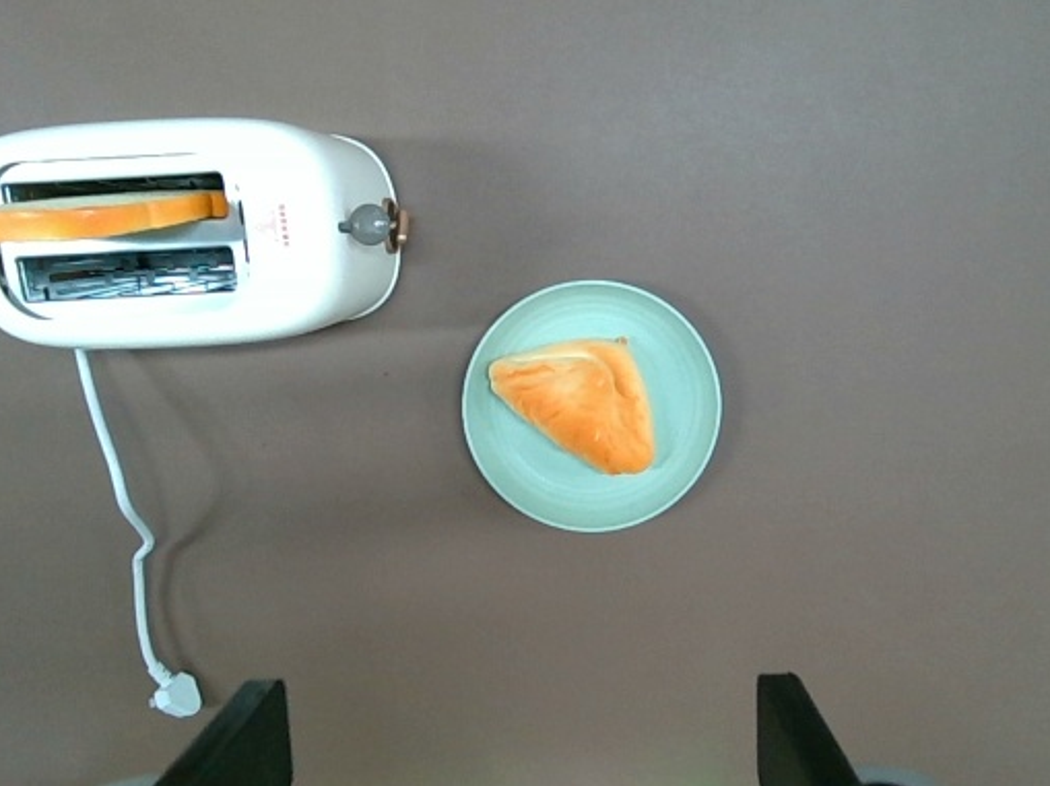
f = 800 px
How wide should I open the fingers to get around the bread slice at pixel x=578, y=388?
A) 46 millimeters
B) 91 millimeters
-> B) 91 millimeters
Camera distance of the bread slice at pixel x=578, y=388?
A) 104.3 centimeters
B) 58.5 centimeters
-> B) 58.5 centimeters
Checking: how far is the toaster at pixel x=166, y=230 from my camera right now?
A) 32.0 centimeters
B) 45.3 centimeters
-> B) 45.3 centimeters
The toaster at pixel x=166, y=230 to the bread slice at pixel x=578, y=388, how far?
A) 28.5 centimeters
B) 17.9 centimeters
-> A) 28.5 centimeters
